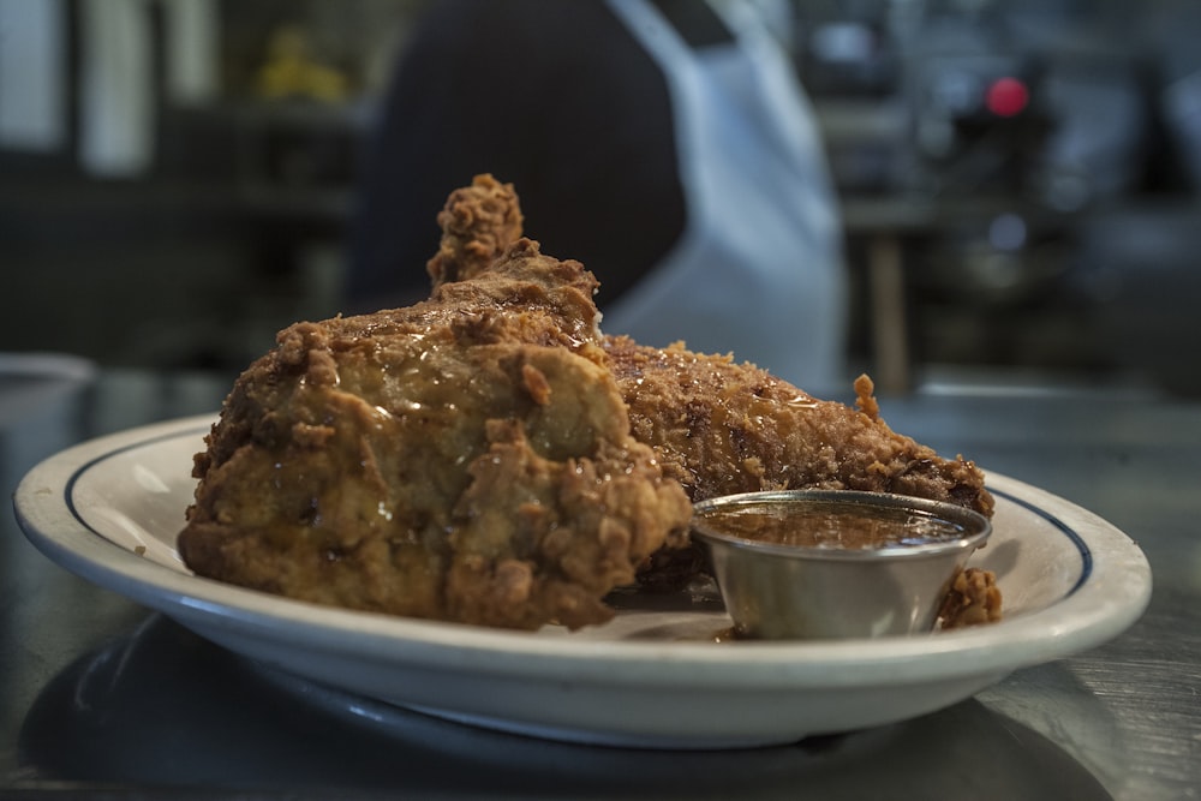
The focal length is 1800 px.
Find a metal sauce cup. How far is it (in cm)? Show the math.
Location: (829, 565)
Edge pixels: (711, 560), (966, 560)
Size in the image = 966 − 711 = 255 px
Actual size ≈ 5.8 cm
Depth = focal length × actual size ÷ size in the image = 1800 × 5.8 ÷ 255 = 40.9 cm
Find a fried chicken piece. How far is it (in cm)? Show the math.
Location: (728, 401)
Edge pixels: (444, 243), (987, 512)
Size in the image = √((987 − 444)² + (512 − 243)²) = 606 px
Actual size ≈ 16.4 cm
Depth = focal length × actual size ÷ size in the image = 1800 × 16.4 ÷ 606 = 48.7 cm
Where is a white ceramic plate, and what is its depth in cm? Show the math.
Location: (613, 661)
Edge pixels: (24, 526), (1125, 627)
Size in the image = √((1125 − 24)² + (627 − 526)²) = 1106 px
Actual size ≈ 22.3 cm
Depth = focal length × actual size ÷ size in the image = 1800 × 22.3 ÷ 1106 = 36.3 cm
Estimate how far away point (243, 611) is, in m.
0.359
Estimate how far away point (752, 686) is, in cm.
34.5
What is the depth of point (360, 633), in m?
0.349
